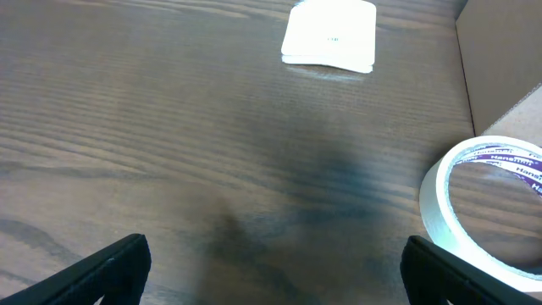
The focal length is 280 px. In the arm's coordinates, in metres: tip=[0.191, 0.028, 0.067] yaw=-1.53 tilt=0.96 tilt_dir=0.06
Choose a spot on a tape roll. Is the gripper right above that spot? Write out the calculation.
Tape roll: at (503, 152)
Spot straight below the gripper: (275, 273)
Offset right in the picture ~ 0.150 m
Offset up in the picture ~ 0.071 m
Picture right, in the arm's axes = (cos(yaw), sin(yaw)) = (cos(-1.53), sin(-1.53)) = (0.041, -0.999)
Picture up, in the arm's axes = (-sin(yaw), cos(yaw)) = (0.999, 0.041)
Move = offset right * picture right + offset up * picture up = 0.150 * (0.041, -0.999) + 0.071 * (0.999, 0.041) = (0.077, -0.147) m
Goal = tip + move = (0.191, 0.028) + (0.077, -0.147) = (0.268, -0.119) m
Distance to move = sqrt(0.077**2 + (-0.147)**2) = 0.166 m
Lined up (within 0.02 m)? 0.166 >= 0.02, so no
